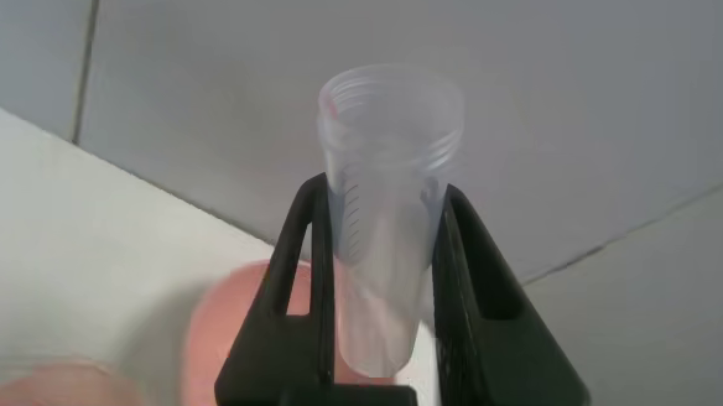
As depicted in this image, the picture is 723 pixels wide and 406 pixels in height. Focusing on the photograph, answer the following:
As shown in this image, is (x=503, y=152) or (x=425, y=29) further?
(x=503, y=152)

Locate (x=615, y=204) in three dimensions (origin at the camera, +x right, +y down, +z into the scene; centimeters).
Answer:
(18.5, 0.1, 29.8)

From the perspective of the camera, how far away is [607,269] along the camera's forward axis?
34.1 centimetres

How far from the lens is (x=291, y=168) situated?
12.22 inches

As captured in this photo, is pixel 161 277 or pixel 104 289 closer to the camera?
pixel 104 289

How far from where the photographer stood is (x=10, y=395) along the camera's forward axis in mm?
218

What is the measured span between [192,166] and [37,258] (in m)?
0.12

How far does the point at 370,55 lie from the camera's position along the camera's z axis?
23.9 centimetres

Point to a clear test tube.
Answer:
(386, 142)

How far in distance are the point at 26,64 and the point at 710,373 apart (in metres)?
0.59

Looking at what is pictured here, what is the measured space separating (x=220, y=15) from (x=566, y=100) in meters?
0.21

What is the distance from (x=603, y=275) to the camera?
346 mm

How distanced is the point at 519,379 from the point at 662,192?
0.942 ft

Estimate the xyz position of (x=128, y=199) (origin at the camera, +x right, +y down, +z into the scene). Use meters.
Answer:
(-0.190, -0.003, 0.319)

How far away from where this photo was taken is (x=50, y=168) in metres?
0.30

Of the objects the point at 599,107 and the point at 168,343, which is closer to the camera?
the point at 599,107

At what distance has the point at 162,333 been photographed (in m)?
0.28

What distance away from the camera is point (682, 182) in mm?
278
